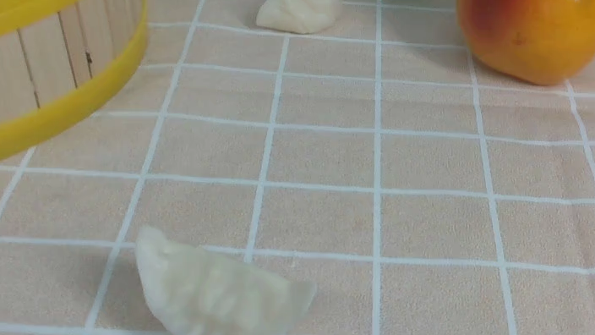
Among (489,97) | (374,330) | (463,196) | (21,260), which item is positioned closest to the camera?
(374,330)

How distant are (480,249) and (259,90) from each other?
0.461 ft

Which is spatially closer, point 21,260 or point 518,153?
point 21,260

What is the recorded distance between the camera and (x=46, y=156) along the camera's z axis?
13.42 inches

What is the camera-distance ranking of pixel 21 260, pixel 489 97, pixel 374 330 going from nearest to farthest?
pixel 374 330 < pixel 21 260 < pixel 489 97

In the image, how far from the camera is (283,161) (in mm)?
341

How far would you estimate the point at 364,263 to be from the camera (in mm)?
293

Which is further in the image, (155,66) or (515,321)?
(155,66)

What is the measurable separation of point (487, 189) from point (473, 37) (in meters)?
0.09

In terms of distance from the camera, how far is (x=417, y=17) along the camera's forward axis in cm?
43.9

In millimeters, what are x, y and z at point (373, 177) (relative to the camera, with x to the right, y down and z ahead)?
(33, 4, 333)

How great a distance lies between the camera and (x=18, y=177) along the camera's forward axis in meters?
0.33

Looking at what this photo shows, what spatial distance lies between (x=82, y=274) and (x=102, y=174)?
56 mm

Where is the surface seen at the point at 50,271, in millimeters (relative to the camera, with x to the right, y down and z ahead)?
(-90, 38, 291)

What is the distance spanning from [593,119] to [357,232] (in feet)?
0.48

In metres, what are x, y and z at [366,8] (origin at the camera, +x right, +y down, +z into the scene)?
(0.040, -0.092, 0.446)

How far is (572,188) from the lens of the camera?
0.33 m

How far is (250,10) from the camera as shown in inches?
17.39

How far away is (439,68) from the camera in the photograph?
40.0 cm

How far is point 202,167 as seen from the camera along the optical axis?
0.34m

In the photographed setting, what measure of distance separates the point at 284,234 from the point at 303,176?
0.04 metres

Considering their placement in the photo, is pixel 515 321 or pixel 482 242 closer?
pixel 515 321

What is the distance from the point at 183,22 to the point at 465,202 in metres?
0.20
